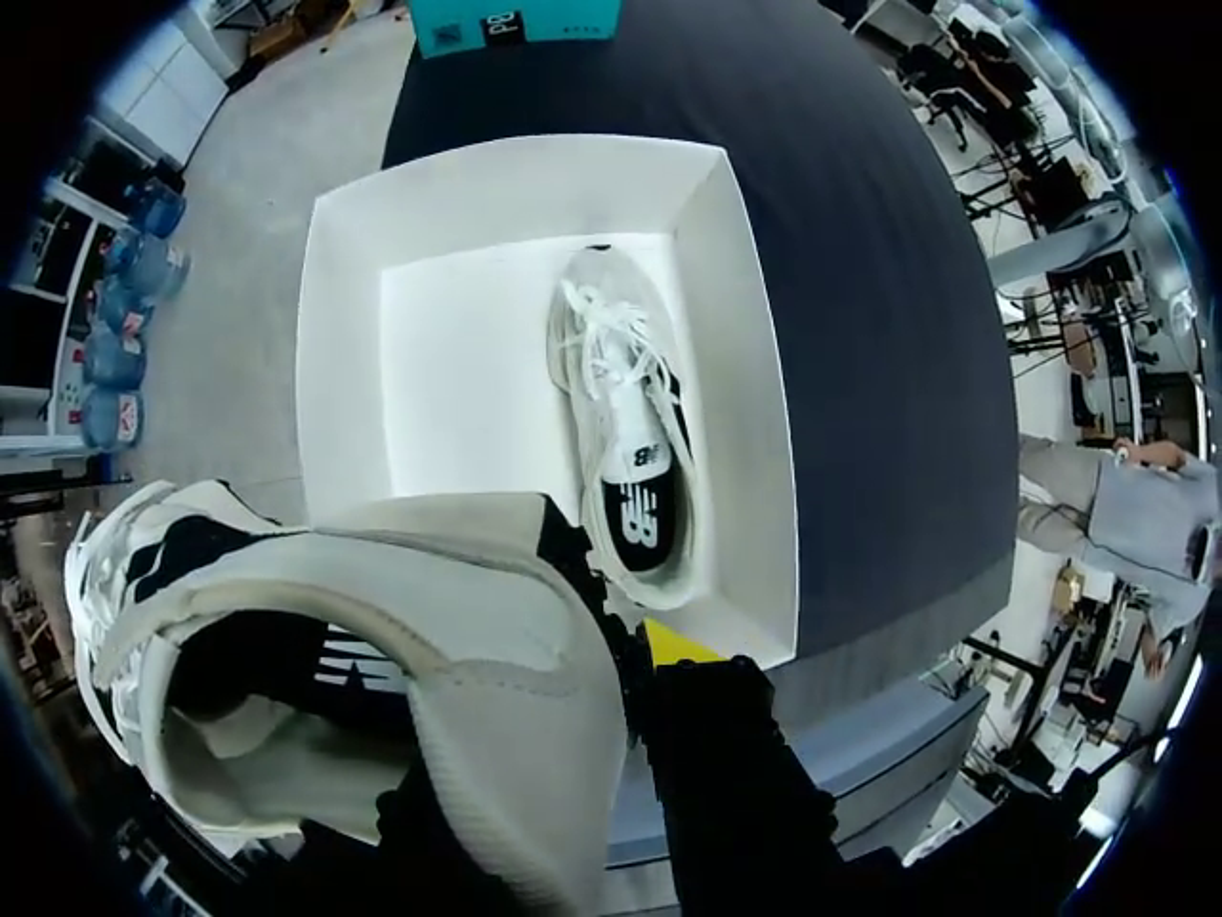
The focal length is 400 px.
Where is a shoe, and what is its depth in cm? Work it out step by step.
Pixel: (608, 323)
Opposite edges: (576, 436), (682, 420)
Apparent size = √((682 - 576)² + (436 - 420)²) = 107 px
Actual size ≈ 7.5 cm
Depth = focal length · actual size / apparent size = 400 · 7.5 / 107 = 28.0 cm
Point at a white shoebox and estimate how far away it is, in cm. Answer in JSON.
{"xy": [440, 256], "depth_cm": 32.8}
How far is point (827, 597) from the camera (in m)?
0.399
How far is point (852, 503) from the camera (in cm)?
39.7
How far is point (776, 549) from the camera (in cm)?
25.9
